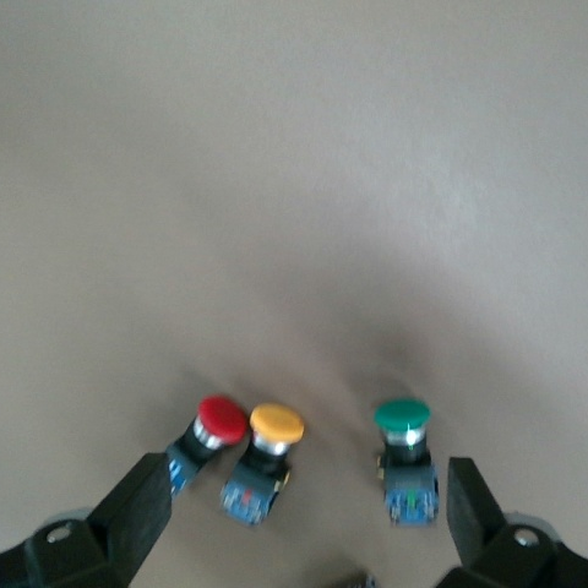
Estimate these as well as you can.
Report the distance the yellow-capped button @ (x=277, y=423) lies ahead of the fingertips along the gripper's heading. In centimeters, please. ~16.1 cm
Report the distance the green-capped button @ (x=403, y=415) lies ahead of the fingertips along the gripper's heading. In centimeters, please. ~14.6 cm
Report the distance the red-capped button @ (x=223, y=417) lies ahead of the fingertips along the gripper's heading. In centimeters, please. ~16.3 cm
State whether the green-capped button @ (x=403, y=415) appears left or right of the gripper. right
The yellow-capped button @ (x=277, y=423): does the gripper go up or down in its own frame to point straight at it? down
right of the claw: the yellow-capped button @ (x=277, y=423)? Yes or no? no
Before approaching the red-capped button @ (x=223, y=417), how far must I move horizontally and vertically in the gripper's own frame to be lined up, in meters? left 0.072 m, down 0.044 m
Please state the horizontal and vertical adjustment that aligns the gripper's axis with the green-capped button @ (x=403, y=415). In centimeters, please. right 5.1 cm, down 3.7 cm
